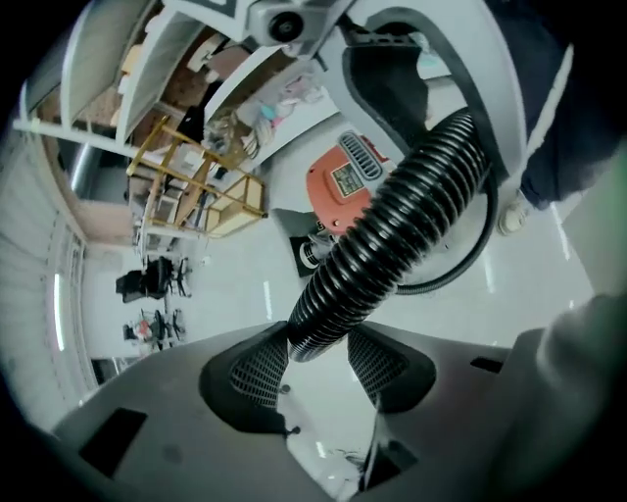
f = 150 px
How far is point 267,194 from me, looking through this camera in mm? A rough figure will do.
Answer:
1060 mm.
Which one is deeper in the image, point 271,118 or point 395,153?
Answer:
Point 271,118.
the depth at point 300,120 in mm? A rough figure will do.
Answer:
732 mm.
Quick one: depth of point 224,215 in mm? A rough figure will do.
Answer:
1219 mm.
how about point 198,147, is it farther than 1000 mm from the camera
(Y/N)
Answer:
N.
